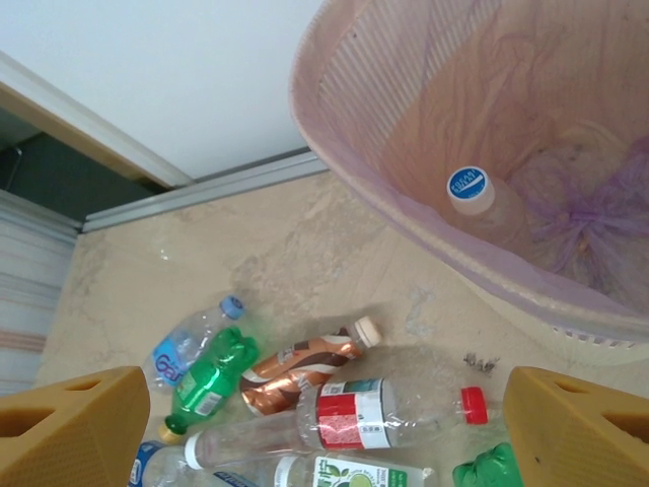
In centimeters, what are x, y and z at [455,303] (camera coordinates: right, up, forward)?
(14.3, -6.7, 42.5)

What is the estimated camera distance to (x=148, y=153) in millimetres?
753

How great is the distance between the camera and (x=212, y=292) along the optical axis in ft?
1.975

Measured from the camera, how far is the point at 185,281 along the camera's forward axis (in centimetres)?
63.9

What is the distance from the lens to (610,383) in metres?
0.338

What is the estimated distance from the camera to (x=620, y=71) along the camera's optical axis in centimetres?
32.6

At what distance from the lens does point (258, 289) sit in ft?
1.842

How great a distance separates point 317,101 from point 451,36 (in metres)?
0.135

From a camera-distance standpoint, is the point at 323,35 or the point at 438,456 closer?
the point at 323,35

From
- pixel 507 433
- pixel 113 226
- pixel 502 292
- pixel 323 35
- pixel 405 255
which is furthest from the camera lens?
pixel 113 226

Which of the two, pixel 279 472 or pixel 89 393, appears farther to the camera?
pixel 279 472

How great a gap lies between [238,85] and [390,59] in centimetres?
36.9

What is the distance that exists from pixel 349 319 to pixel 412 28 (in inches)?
12.56

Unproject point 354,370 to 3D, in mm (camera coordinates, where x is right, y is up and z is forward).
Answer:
(36, -146, 450)

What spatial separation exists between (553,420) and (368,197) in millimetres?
103

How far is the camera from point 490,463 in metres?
0.320

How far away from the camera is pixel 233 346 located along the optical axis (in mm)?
484
